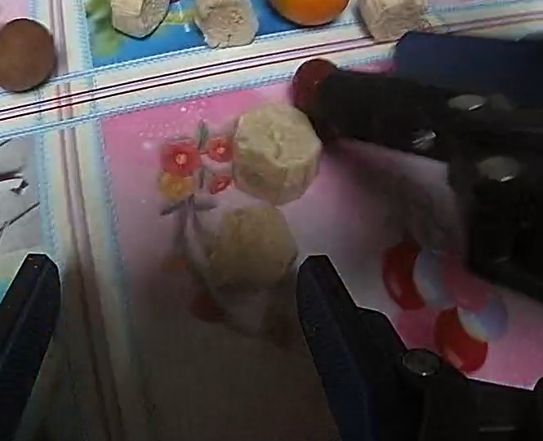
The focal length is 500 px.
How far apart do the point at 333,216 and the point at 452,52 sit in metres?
0.06

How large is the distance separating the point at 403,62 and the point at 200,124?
70 mm

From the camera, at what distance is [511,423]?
0.251ft

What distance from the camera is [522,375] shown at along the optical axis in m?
0.14

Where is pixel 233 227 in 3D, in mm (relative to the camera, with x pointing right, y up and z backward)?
(-10, -2, -132)

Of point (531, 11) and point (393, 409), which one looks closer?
point (393, 409)

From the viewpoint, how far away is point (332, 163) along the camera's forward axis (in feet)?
0.52

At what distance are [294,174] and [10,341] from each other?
0.287ft

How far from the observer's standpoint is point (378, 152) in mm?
163

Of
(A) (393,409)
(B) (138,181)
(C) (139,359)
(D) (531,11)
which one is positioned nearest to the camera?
(A) (393,409)

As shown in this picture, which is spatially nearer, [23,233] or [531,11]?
[23,233]

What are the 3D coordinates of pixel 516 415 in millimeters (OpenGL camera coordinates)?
(45, -36, -78)

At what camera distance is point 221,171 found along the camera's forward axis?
0.504 ft

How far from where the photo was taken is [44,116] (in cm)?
15.4

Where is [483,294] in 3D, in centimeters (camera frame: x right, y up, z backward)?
(6.7, -2.5, -14.7)

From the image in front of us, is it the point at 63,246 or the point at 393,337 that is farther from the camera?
the point at 63,246

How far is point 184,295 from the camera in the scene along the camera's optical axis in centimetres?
13.7

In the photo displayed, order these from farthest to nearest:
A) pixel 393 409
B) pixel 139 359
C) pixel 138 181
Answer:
pixel 138 181, pixel 139 359, pixel 393 409

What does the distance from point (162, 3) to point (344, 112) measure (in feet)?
0.29

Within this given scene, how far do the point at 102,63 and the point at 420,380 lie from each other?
0.480 ft

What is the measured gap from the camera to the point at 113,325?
13.1cm

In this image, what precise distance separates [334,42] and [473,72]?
0.199 ft

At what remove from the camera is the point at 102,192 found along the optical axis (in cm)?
14.6
